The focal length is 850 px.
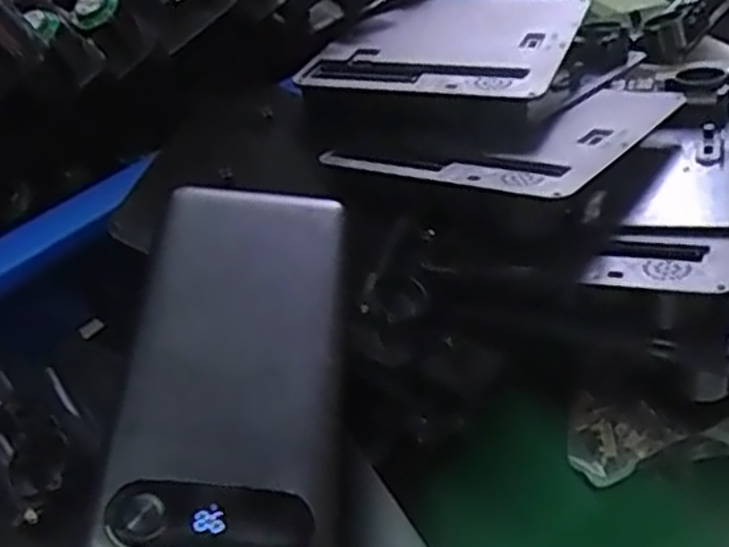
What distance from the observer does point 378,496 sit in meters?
0.277

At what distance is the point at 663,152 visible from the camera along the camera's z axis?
1.197 ft

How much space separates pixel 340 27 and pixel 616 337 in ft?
0.707

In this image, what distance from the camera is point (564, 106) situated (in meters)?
0.389

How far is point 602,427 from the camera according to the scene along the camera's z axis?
1.209 feet

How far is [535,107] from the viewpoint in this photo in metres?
0.372

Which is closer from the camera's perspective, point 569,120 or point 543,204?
point 543,204

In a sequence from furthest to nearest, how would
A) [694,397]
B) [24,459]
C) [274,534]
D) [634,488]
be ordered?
1. [634,488]
2. [694,397]
3. [24,459]
4. [274,534]

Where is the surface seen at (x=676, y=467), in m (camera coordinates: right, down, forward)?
(0.138, 0.086, 0.378)

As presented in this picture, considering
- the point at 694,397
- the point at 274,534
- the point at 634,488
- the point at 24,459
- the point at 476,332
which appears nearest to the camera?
the point at 274,534

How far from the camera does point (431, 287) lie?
1.086 ft

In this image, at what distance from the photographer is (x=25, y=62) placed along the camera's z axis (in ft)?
1.015

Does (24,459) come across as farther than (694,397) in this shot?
No

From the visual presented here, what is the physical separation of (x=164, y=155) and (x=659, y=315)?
21.2cm

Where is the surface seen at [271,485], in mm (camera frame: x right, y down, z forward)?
(-27, 61, 243)

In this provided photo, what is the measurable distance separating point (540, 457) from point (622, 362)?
7.1 centimetres

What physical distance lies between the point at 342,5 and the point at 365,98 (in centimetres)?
7.9

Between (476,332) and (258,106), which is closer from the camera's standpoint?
(476,332)

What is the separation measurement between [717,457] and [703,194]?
0.385ft

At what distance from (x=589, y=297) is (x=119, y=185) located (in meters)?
0.197

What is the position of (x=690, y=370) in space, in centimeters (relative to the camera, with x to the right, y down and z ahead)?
(11.1, 3.3, 29.3)

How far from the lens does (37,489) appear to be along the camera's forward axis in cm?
25.5

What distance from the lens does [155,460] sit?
24.5 cm
